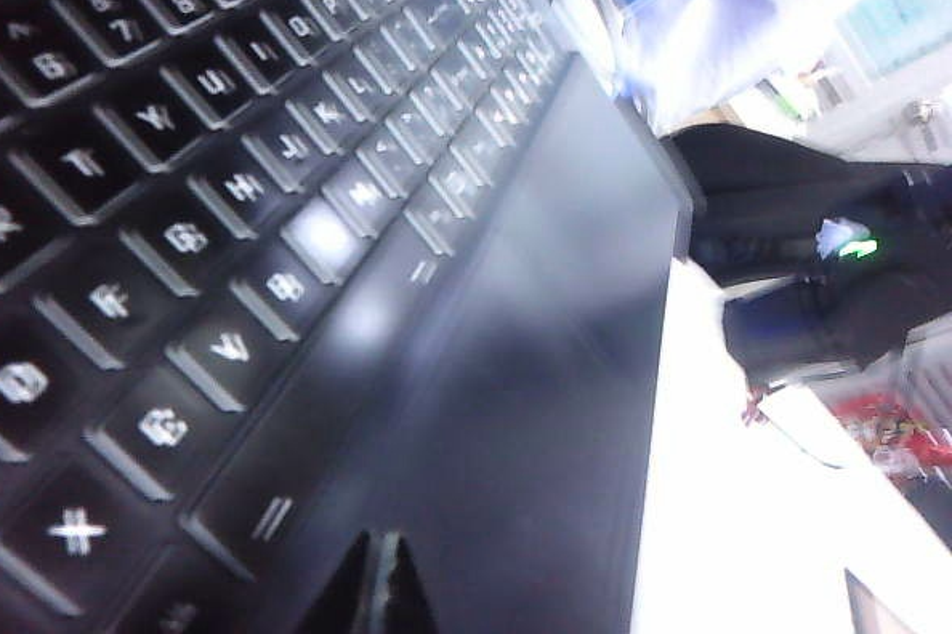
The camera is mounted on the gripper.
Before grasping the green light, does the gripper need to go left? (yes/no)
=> No.
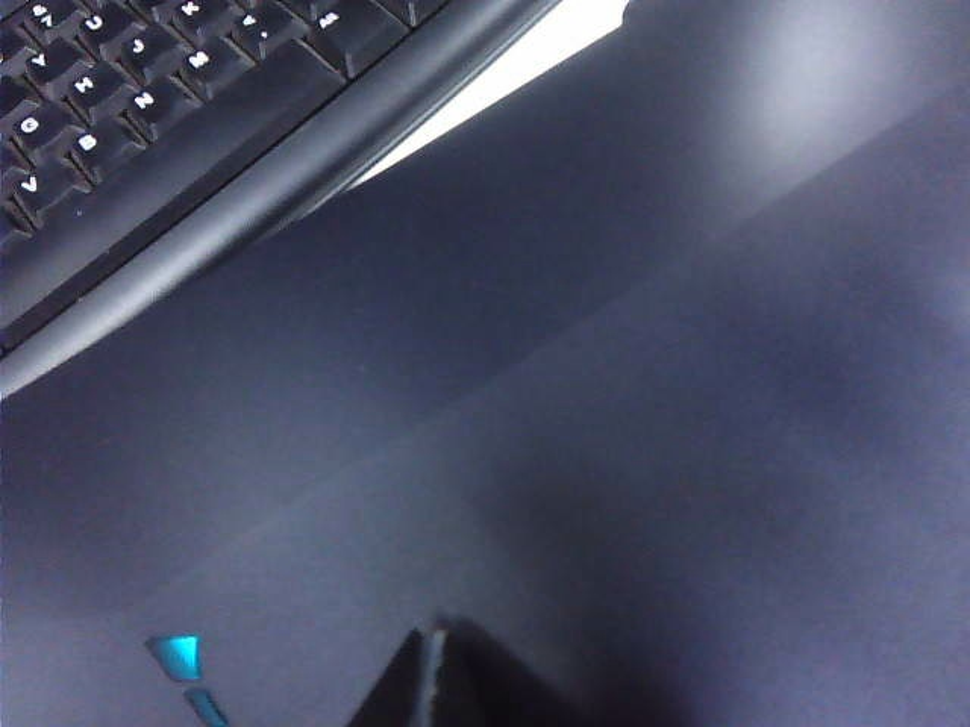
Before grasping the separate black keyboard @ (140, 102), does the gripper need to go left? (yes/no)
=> Yes.
